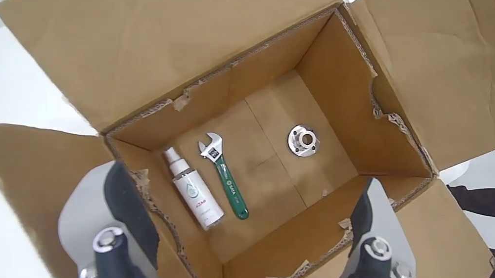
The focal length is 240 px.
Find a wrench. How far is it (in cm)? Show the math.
Position in the image: (224, 183)
Edges: (209, 142), (237, 216)
Size in the image = √((237 - 209)² + (216 - 142)²) = 79 px
Actual size ≈ 13.2 cm
Distance from the camera = focal length · actual size / size in the image = 240 · 13.2 / 79 = 40.1 cm
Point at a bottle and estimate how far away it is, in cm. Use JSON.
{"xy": [193, 196], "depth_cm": 35.6}
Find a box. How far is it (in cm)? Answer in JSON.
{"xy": [336, 69], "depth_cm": 33.2}
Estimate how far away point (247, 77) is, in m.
0.30
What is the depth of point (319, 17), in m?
0.26
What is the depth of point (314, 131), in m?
0.42
